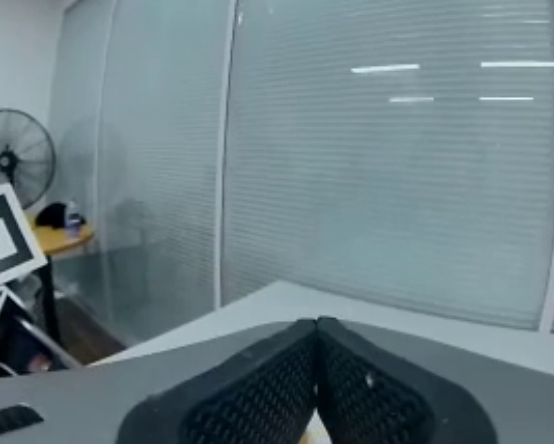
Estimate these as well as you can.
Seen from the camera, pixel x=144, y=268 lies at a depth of 1.55 m.
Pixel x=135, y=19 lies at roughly 1.44 m from the camera.
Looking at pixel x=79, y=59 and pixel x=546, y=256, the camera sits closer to pixel x=546, y=256.
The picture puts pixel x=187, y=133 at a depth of 1.25 m.
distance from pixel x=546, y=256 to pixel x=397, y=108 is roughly 0.55 m
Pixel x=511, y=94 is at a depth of 0.61 m.
